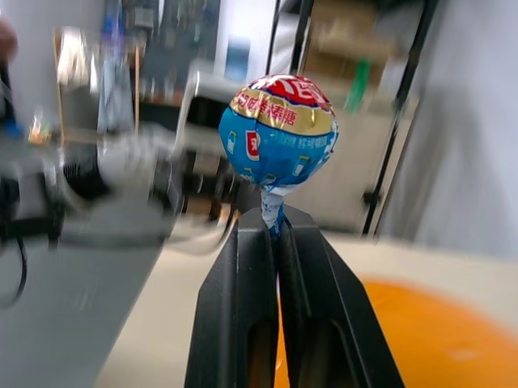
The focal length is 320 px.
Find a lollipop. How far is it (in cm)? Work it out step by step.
Position in the image: (279, 132)
Edge pixels: (238, 175), (336, 119)
Span in pixels = √((336 - 238)² + (175 - 119)²) = 113 px
Actual span ≈ 2.9 cm
Distance = focal length × actual span / span in pixels = 320 × 2.9 / 113 = 8.2 cm
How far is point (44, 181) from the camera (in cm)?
31.0
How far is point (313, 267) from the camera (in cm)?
6.9
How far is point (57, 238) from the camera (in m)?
0.322
